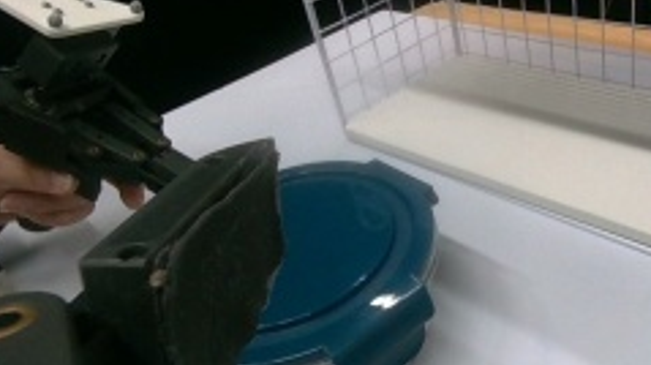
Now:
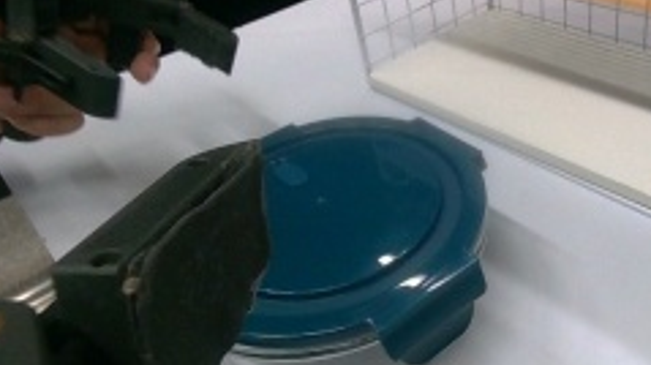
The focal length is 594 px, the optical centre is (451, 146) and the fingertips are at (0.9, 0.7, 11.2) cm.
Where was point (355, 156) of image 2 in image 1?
[320, 200]
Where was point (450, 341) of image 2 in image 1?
[405, 363]
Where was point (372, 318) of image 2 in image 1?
[325, 344]
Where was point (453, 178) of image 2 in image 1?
[405, 211]
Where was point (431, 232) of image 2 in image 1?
[384, 262]
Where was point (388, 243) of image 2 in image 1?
[344, 274]
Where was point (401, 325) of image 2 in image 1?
[354, 349]
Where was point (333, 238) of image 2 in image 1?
[295, 273]
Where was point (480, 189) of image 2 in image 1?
[429, 220]
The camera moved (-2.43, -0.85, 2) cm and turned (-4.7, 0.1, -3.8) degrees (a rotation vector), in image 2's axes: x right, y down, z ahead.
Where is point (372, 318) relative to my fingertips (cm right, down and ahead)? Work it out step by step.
Match in image 1: (325, 344)
Lens distortion: small
Without the rotation = (325, 344) rotated by (4.7, -0.1, 3.8) degrees = (316, 283)
Parallax in x = 316 - 372 = -56 px
Pixels from centre = 316 - 451 = -135 px
Depth = (focal length * move right - pixels from centre * move ahead) / parallax = (594 * (-2.43) - (-135) * 2) / (-56) = (-1443.42 - (-270)) / (-56) = -1173.42 / (-56) = 21.0 cm
Right of the camera = (x - centre x) * depth / focal length = (372 - 451) * 21.0 / 594 = -2.8 cm
Down from the camera = (y - centre y) * depth / focal length = (318 - 146) * 21.0 / 594 = 6.1 cm
Offset = (right, down, depth) - fingertips = (-2.8, 6.1, 21.0) - (0.9, 0.7, 11.2) = (-3.7, 5.4, 9.8) cm
Would the fingertips close on that exact spot? no
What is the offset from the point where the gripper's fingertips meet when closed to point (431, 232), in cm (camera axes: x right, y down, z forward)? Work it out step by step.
Match in image 1: (384, 262)
Lens distortion: small
Without the rotation = (384, 262) rotated by (4.7, -0.1, 3.8) degrees = (378, 208)
Parallax in x = 378 - 431 = -53 px
Pixels from centre = 378 - 451 = -73 px
Depth = (focal length * move right - pixels from centre * move ahead) / parallax = (594 * (-2.43) - (-73) * 2) / (-53) = (-1443.42 - (-146)) / (-53) = -1297.42 / (-53) = 24.5 cm
Right of the camera = (x - centre x) * depth / focal length = (431 - 451) * 24.5 / 594 = -0.8 cm
Down from the camera = (y - centre y) * depth / focal length = (232 - 146) * 24.5 / 594 = 3.5 cm
Offset = (right, down, depth) - fingertips = (-0.8, 3.5, 24.5) - (0.9, 0.7, 11.2) = (-1.7, 2.8, 13.3) cm
Would the fingertips close on that exact spot? no
